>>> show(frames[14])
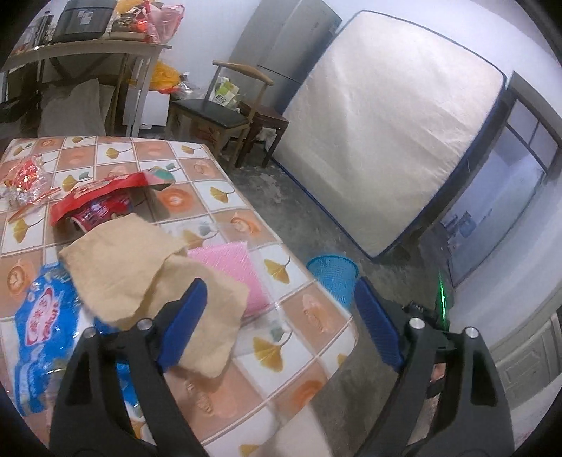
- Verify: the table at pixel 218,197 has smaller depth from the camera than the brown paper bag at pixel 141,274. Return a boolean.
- false
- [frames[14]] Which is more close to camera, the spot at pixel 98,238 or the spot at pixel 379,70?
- the spot at pixel 98,238
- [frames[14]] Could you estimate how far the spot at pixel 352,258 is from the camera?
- approx. 136.3 centimeters
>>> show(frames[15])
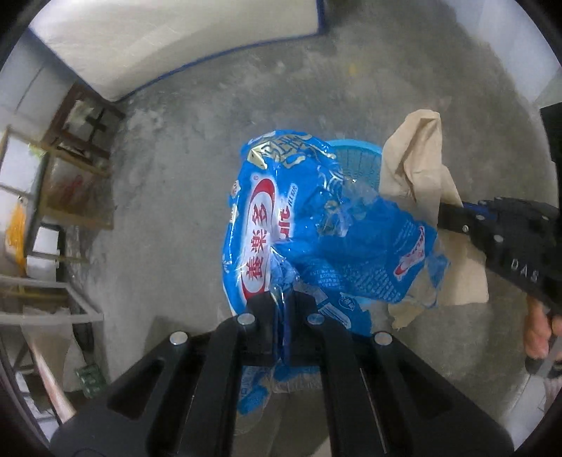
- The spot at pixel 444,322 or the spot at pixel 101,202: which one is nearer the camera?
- the spot at pixel 444,322
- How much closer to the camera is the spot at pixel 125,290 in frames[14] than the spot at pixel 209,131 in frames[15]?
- 52.2 centimeters
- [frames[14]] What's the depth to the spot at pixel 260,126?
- approx. 137.2 centimeters
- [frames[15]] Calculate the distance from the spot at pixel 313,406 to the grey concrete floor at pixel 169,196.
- approx. 80.5 centimeters
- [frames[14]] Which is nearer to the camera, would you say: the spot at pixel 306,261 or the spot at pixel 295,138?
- the spot at pixel 306,261
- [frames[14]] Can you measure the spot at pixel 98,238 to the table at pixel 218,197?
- approx. 26.5 centimeters
